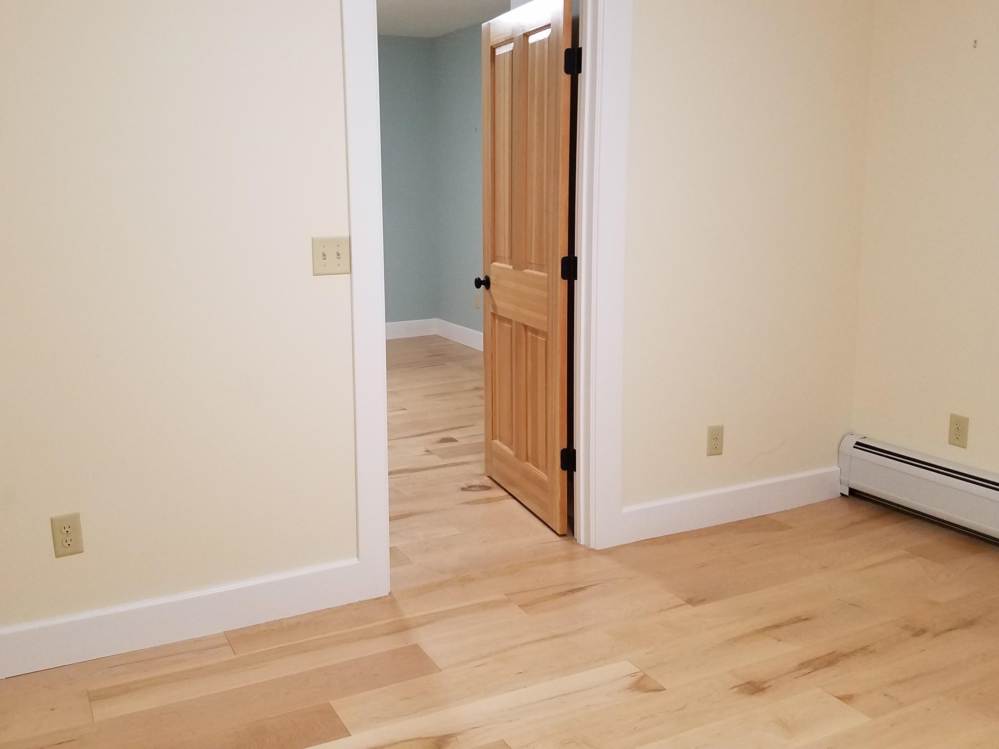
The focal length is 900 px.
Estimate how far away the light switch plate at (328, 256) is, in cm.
280.4
